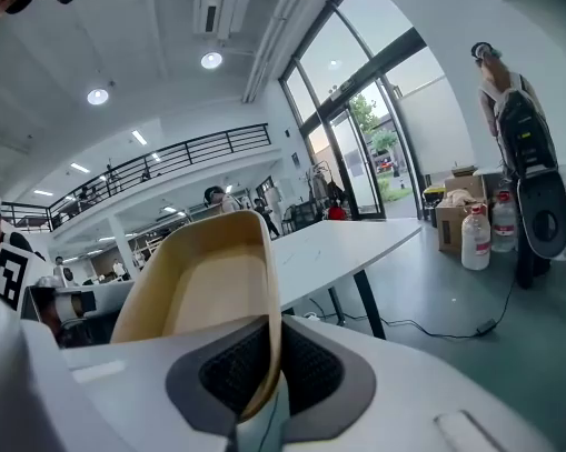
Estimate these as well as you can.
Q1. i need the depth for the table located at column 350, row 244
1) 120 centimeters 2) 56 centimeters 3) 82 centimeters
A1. 2

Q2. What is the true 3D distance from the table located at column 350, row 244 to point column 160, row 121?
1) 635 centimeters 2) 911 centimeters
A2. 1

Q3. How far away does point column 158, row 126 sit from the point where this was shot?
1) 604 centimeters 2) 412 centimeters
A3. 2

